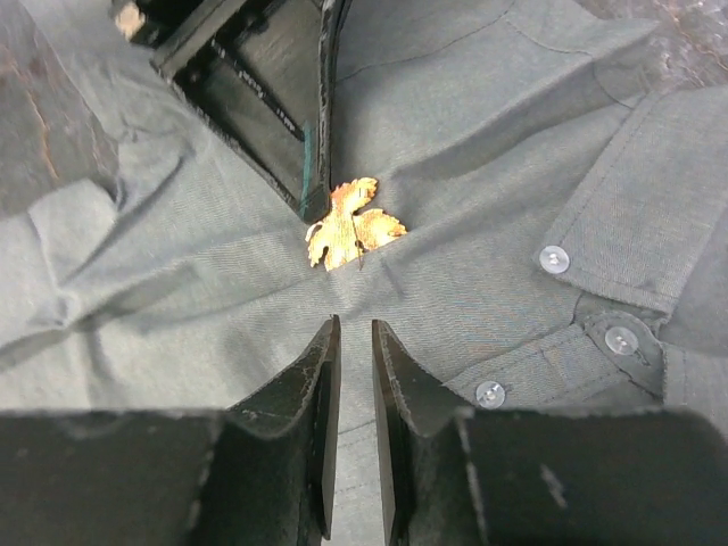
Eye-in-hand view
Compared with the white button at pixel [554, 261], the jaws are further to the left in the image.
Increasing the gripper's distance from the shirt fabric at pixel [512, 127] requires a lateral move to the left.
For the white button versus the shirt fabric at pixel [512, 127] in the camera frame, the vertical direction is down.
